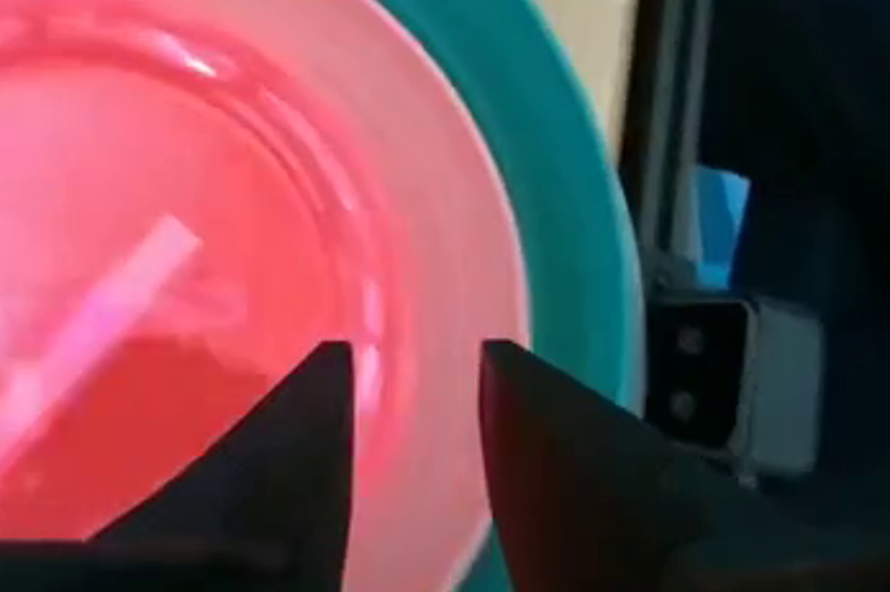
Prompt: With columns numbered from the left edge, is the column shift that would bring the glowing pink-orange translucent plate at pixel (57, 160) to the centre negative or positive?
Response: positive

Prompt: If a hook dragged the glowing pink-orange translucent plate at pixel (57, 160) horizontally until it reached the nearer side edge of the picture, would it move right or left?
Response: left

